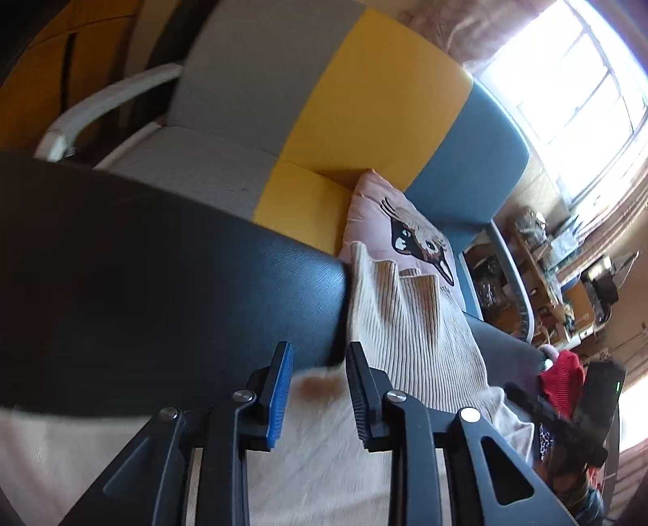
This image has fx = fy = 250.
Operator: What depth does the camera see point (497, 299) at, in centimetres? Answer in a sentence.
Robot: In camera coordinates, point (497, 299) has a depth of 116.1 centimetres.
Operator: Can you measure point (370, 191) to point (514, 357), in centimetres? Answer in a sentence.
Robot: The real-world distance between point (370, 191) and point (514, 357) is approximately 52.7 centimetres.
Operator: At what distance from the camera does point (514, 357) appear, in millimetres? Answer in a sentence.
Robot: Seen from the camera, point (514, 357) lies at a depth of 324 millimetres.
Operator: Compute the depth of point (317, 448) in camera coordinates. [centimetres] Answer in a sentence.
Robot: Point (317, 448) appears at a camera distance of 12.4 centimetres.
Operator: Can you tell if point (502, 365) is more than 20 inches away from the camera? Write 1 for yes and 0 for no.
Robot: 0
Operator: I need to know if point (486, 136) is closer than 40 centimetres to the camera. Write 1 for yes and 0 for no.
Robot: 0
